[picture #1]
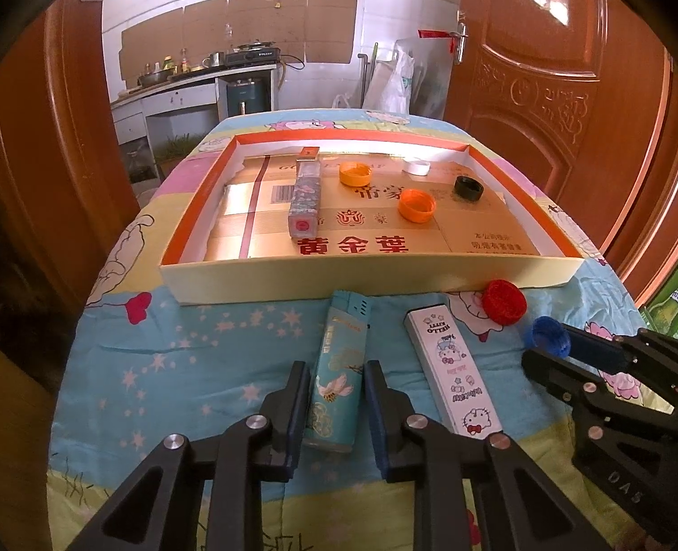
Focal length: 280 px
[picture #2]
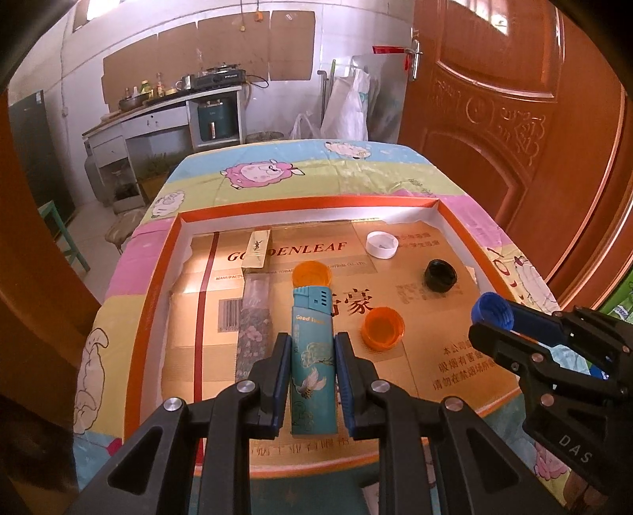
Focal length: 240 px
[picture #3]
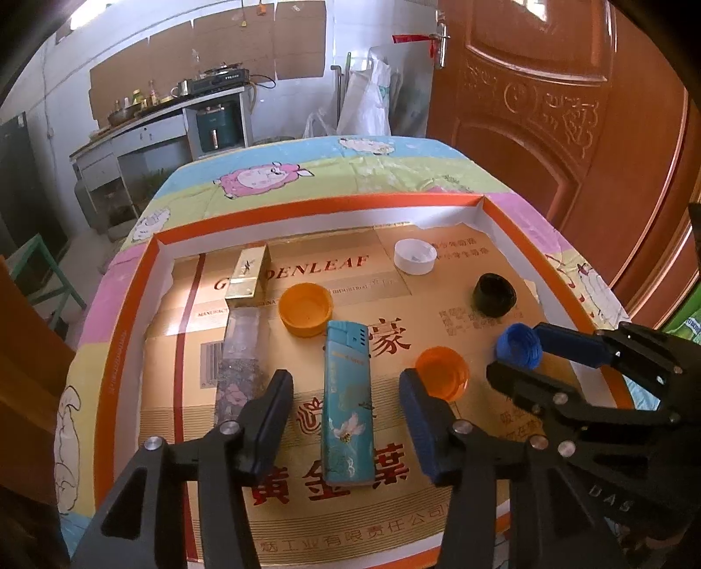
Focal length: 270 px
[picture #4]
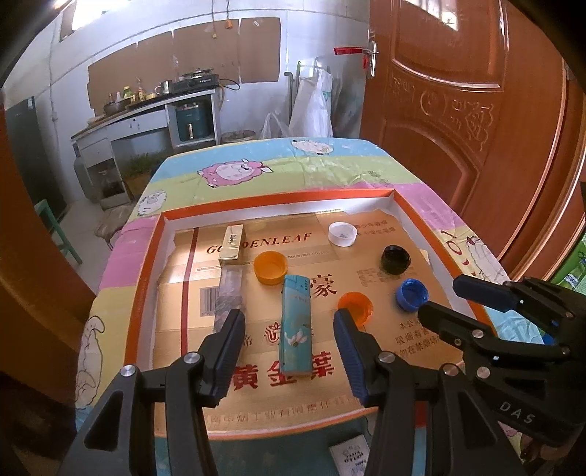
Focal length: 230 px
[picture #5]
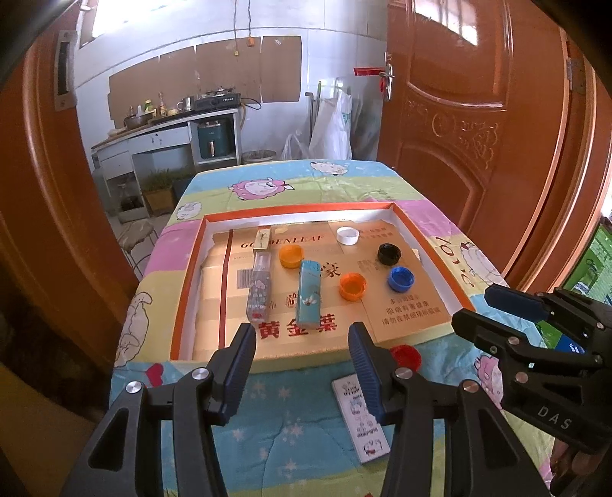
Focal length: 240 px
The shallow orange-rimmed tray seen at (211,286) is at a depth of 10 in.
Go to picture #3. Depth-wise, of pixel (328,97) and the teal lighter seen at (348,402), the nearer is the teal lighter seen at (348,402).
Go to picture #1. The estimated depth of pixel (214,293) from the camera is 6 in.
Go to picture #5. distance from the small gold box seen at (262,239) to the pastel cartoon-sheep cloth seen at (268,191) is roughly 8 in
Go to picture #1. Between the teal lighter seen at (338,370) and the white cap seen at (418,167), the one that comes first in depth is the teal lighter.
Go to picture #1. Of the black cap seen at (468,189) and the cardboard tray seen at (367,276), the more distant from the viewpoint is the black cap.
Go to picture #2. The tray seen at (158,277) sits 7 in from the camera.
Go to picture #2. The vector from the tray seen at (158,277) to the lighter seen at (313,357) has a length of 6 in.
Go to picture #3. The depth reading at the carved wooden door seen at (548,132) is 15 in.
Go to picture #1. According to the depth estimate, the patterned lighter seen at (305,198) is 8 in from the camera.
